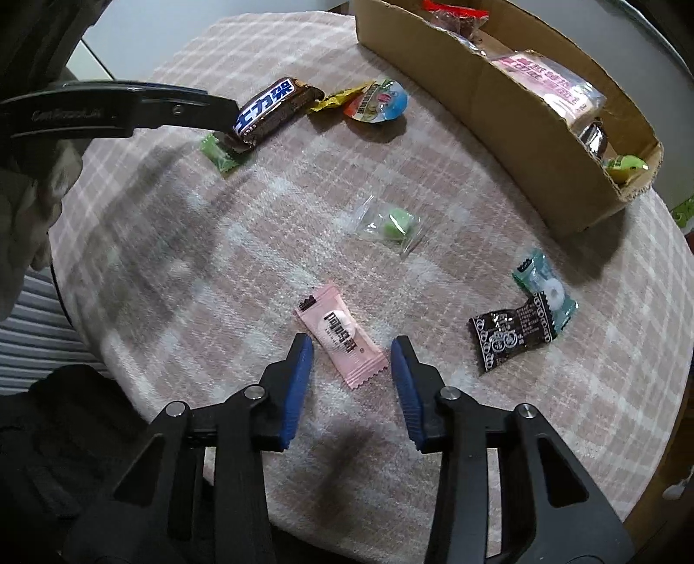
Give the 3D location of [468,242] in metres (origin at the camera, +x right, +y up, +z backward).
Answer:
(0.066, 0.017, -0.135)

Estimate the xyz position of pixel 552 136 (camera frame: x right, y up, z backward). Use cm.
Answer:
(10.0, 6.7, -8.9)

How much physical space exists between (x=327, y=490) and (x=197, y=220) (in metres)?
0.178

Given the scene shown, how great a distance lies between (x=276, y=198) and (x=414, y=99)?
0.409ft

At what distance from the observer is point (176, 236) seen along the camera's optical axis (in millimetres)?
149

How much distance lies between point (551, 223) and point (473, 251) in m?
0.061

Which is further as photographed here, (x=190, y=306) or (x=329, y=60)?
(x=329, y=60)

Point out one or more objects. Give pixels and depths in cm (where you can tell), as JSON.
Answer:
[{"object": "pink wrapped candy", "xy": [339, 336], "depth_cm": 12.4}, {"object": "teal mint", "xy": [543, 281], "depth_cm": 12.2}, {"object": "clear-wrapped green sweet", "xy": [391, 223]}, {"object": "black wrapper", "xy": [512, 332], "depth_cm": 11.4}]

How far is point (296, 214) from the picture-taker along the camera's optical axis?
0.146 meters

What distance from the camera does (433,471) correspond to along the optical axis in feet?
0.348

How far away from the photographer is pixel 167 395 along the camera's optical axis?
4.91 inches

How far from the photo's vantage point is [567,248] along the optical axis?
129 millimetres

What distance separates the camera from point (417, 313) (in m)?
0.128

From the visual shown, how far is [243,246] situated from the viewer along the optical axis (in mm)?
143

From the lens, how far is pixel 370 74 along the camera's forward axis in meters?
0.173

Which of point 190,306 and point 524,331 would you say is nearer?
point 524,331

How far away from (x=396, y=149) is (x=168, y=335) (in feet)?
0.598

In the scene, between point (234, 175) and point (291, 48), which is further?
point (291, 48)
